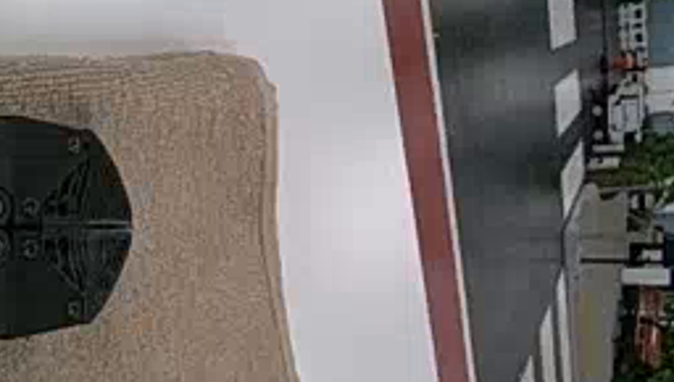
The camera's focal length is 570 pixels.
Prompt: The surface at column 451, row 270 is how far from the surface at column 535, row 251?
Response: Roughly 216 cm.

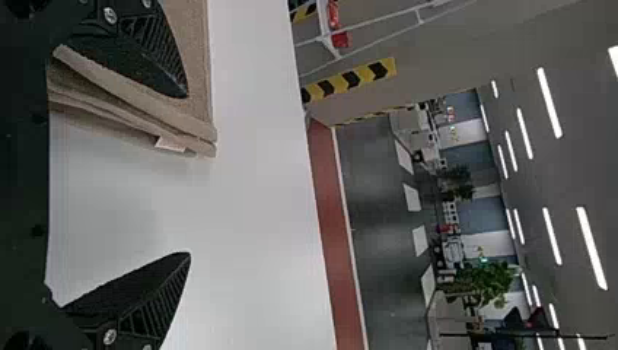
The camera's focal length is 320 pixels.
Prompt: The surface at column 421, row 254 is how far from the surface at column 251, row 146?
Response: Roughly 701 cm.

